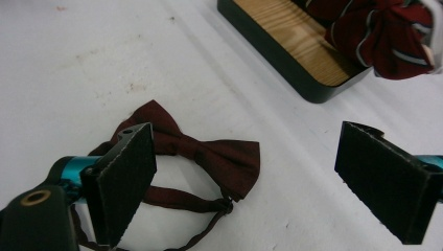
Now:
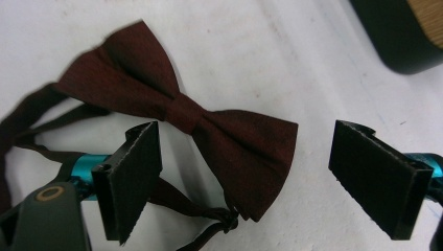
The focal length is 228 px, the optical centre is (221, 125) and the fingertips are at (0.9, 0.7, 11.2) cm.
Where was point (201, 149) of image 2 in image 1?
[200, 164]
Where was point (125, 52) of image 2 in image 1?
[146, 118]
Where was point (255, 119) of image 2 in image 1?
[231, 142]
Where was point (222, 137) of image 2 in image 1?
[213, 154]
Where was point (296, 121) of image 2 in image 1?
[257, 141]
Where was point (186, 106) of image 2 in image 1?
[188, 140]
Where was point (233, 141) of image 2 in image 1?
[220, 158]
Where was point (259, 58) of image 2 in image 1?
[227, 109]
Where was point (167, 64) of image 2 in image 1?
[172, 120]
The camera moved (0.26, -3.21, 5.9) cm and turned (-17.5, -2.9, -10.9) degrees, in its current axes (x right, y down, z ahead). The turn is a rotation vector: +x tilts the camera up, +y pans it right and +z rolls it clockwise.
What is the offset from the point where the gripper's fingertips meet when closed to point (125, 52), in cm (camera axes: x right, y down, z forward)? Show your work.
In image 1: (146, 118)
Lens distortion: small
Corrected for the turn = (146, 118) rotated by (17.5, 2.9, 10.9) degrees = (164, 32)
Disparity in x = 164 − 125 = 39 px
Pixels from centre = 164 − 221 = -57 px
Depth = (focal length × move right − pixels from centre × move ahead) / disparity = (228 × 0.26 − (-57) × 5.9) / 39 = (59.28 − (-336.3)) / 39 = 395.58 / 39 = 10.1 cm
Right of the camera = (x − centre x) × depth / focal length = (125 − 221) × 10.1 / 228 = -4.3 cm
Down from the camera = (y − centre y) × depth / focal length = (52 − 125) × 10.1 / 228 = -3.2 cm
Offset = (right, down, depth) − fingertips = (-4.3, -3.2, 10.1) − (0.9, 0.7, 11.2) = (-5.2, -3.9, -1.1) cm
Between the fingers? no
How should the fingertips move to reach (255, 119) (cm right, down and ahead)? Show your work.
In image 1: (231, 142)
Lens distortion: small
Corrected for the turn = (231, 142) rotated by (17.5, 2.9, 10.9) degrees = (246, 75)
Disparity in y = 75 − 119 = -44 px
Pixels from centre = 75 − 125 = -50 px
Depth = (focal length × move down − pixels from centre × move ahead) / disparity = (228 × (-3.21) − (-50) × 5.9) / (-44) = (-731.88 − (-295)) / (-44) = -436.88 / (-44) = 9.9 cm
Right of the camera = (x − centre x) × depth / focal length = (255 − 221) × 9.9 / 228 = 1.5 cm
Down from the camera = (y − centre y) × depth / focal length = (119 − 125) × 9.9 / 228 = -0.3 cm
Offset = (right, down, depth) − fingertips = (1.5, -0.3, 9.9) − (0.9, 0.7, 11.2) = (0.6, -1.0, -1.3) cm
Between the fingers? maybe
